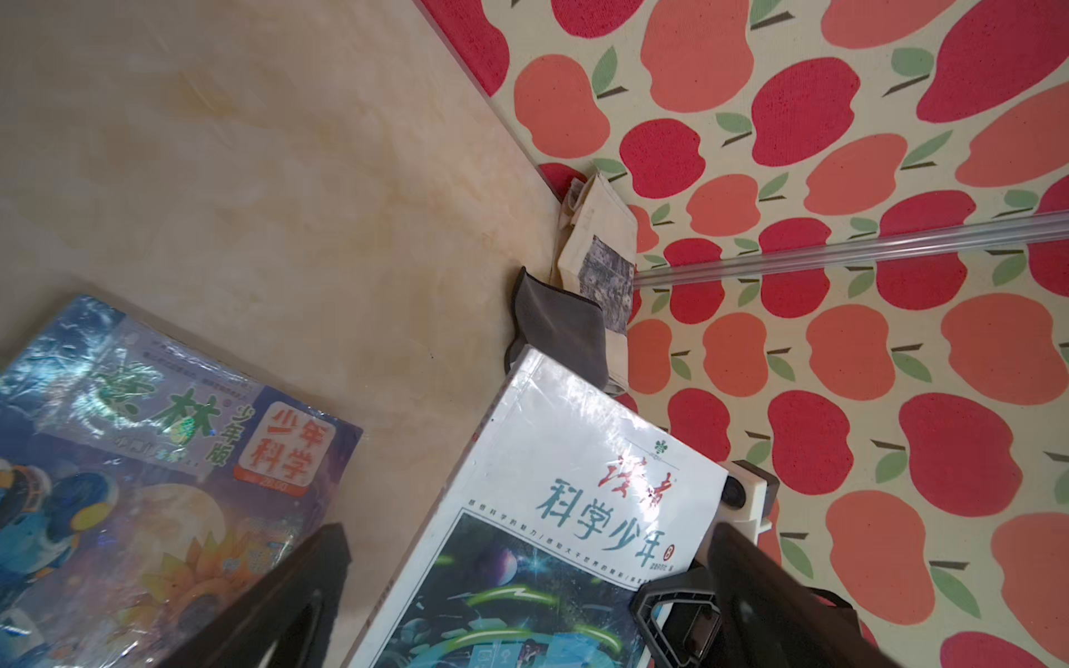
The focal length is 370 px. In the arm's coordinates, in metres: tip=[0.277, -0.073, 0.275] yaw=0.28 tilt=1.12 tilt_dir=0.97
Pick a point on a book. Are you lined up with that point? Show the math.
Book: pixel (172, 471)
Going straight down, the gripper lands at: (174, 449)
Gap right in the picture ~ 0.001 m
Gap up in the picture ~ -0.012 m
Picture right, in the arm's axes = (cos(yaw), sin(yaw)) = (cos(0.28), sin(0.28)) = (0.961, 0.276)
Picture up, in the arm's axes = (-sin(yaw), cos(yaw)) = (-0.276, 0.961)
Move = gap right * picture right + gap up * picture up = 0.001 * (0.961, 0.276) + (-0.012) * (-0.276, 0.961) = (0.004, -0.011) m
Goal = tip + move = (0.277, -0.073) + (0.004, -0.011) = (0.281, -0.084) m
Distance to move = sqrt(0.004**2 + (-0.011)**2) = 0.012 m
Lined up (within 0.02 m)? 0.012 < 0.02, so yes
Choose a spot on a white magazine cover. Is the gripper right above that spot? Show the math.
White magazine cover: pixel (573, 511)
Going straight down, the gripper lands at: (174, 449)
Gap right in the picture ~ 0.088 m
Gap up in the picture ~ -0.020 m
Picture right, in the arm's axes = (cos(yaw), sin(yaw)) = (cos(0.28), sin(0.28)) = (0.961, 0.276)
Picture up, in the arm's axes = (-sin(yaw), cos(yaw)) = (-0.276, 0.961)
Move = gap right * picture right + gap up * picture up = 0.088 * (0.961, 0.276) + (-0.020) * (-0.276, 0.961) = (0.090, 0.005) m
Goal = tip + move = (0.277, -0.073) + (0.090, 0.005) = (0.367, -0.068) m
Distance to move = sqrt(0.090**2 + 0.005**2) = 0.090 m
Lined up (within 0.02 m)? 0.090 >= 0.02, so no
